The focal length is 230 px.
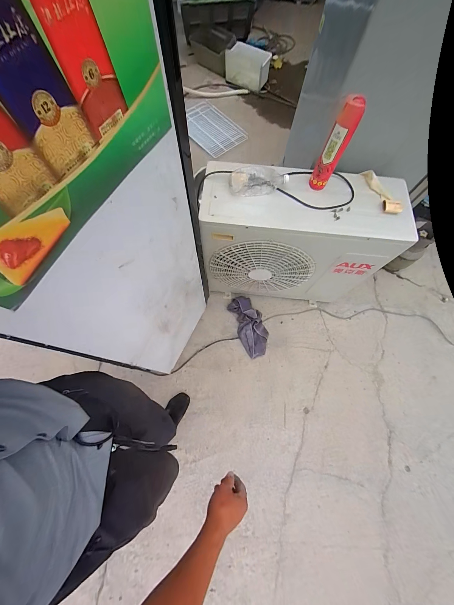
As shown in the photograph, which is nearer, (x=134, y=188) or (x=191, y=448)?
(x=134, y=188)

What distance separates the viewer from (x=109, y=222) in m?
0.385

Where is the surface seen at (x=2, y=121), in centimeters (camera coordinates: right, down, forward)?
(-20.9, -16.8, 21.3)

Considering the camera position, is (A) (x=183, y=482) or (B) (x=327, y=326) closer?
(A) (x=183, y=482)

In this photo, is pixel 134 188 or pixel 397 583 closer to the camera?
pixel 134 188

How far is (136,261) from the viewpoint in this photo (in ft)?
1.679

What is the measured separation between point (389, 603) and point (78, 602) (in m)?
1.377

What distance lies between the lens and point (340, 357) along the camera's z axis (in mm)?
1370

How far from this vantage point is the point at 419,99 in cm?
82.6

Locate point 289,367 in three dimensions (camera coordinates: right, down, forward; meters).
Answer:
(0.363, 0.376, 1.331)

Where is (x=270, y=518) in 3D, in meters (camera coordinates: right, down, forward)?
(0.208, 1.039, 1.101)

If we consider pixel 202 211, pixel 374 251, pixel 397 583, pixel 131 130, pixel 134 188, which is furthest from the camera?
pixel 397 583

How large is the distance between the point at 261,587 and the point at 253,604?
0.067 meters

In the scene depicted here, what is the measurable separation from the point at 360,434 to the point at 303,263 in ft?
3.246

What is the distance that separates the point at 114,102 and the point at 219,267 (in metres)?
0.827

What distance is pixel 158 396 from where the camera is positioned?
1.286 m

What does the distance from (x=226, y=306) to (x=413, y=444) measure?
125.4 cm

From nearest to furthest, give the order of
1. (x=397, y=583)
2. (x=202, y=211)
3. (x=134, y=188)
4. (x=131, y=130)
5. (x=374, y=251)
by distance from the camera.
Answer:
(x=131, y=130)
(x=134, y=188)
(x=202, y=211)
(x=374, y=251)
(x=397, y=583)

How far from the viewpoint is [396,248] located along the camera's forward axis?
87.7 cm

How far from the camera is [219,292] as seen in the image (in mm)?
1445

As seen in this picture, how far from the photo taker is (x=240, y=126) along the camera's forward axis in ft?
6.607

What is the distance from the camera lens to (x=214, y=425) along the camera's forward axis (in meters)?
1.229

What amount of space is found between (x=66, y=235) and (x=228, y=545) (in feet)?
4.693
